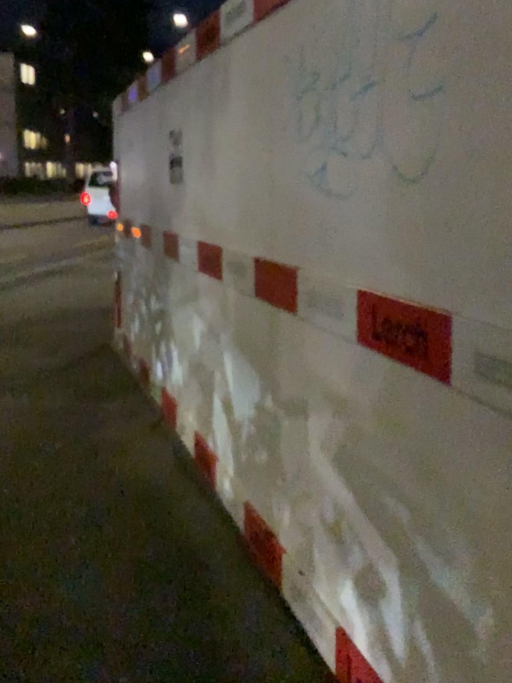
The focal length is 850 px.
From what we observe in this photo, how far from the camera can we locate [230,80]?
11.2ft

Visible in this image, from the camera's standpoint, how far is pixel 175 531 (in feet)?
11.4

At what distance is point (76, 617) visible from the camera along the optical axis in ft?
9.24

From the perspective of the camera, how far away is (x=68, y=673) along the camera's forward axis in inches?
99.2

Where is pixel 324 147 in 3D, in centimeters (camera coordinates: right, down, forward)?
(20, -56, 241)

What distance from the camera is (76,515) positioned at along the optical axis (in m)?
3.63

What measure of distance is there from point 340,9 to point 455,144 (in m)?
0.75

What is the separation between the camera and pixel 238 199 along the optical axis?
340 cm

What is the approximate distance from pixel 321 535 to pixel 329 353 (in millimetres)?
568

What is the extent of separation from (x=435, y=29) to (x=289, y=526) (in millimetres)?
1798

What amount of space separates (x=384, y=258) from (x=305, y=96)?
733mm

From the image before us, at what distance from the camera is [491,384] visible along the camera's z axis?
1591 millimetres

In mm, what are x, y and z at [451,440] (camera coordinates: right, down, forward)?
(408, 204, 1787)

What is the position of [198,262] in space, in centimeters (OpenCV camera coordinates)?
(-28, -39, 412)

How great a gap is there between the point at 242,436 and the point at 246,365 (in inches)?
12.4

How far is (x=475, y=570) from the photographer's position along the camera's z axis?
1720 mm

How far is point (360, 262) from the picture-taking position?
2218 millimetres
